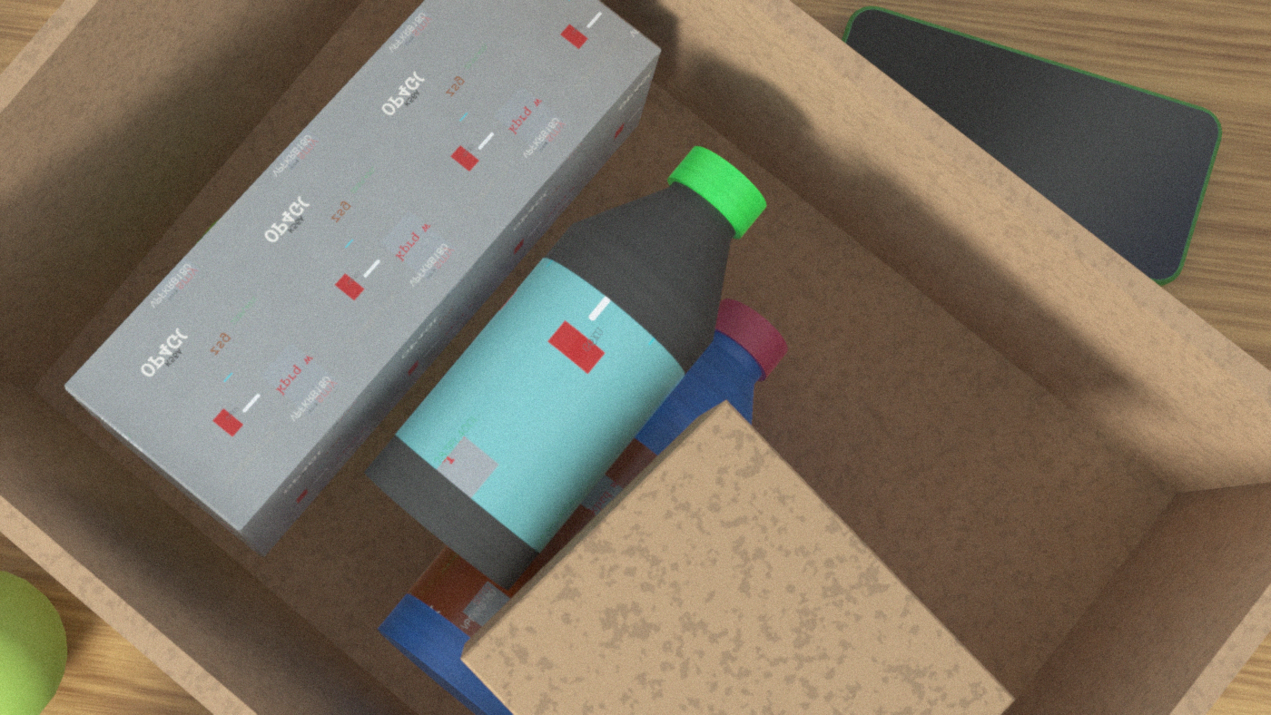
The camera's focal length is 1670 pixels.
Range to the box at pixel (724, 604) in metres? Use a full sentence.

The image puts the box at pixel (724, 604) at a depth of 0.466 m.

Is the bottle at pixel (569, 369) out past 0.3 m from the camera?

yes

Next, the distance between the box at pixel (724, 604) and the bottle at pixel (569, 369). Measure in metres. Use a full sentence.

Measured point to point, the box at pixel (724, 604) and the bottle at pixel (569, 369) are 0.084 m apart.

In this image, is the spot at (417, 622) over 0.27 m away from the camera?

yes

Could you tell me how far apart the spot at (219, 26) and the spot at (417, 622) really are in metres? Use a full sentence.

The distance from the spot at (219, 26) to the spot at (417, 622) is 0.213 m.

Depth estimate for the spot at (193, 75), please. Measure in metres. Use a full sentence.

The z-distance from the camera to the spot at (193, 75) is 0.577 m.

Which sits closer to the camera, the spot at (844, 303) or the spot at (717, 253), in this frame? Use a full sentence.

In the comparison between the spot at (844, 303) and the spot at (717, 253), the closer to the camera is the spot at (717, 253).

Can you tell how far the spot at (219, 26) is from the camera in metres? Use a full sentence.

The camera sees the spot at (219, 26) at a depth of 0.568 m.

